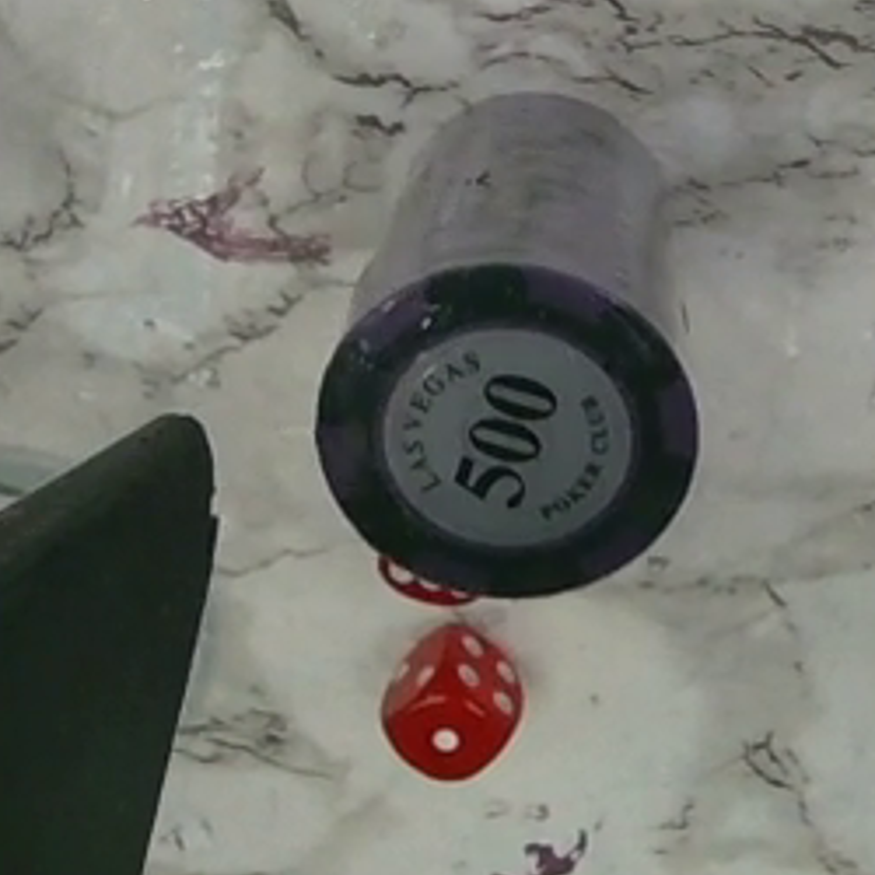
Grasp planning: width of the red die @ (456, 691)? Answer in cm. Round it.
2

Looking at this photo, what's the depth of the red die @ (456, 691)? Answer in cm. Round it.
22

